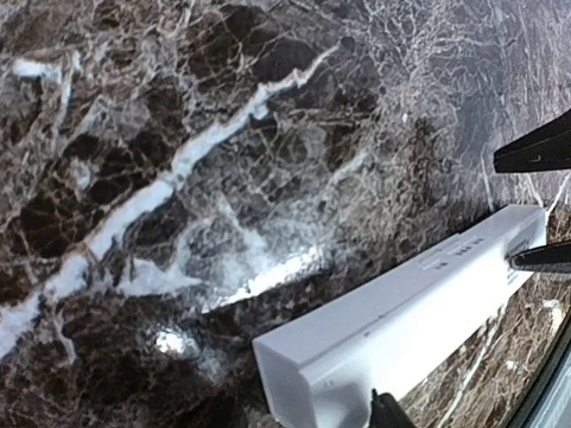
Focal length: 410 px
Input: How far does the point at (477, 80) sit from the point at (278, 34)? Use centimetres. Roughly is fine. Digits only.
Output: 11
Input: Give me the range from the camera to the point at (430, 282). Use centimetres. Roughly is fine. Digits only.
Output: 12
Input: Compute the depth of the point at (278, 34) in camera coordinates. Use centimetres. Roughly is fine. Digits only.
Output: 11
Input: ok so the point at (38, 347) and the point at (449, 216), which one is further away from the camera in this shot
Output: point at (449, 216)
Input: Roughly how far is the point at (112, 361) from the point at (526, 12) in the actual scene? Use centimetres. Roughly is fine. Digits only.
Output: 29
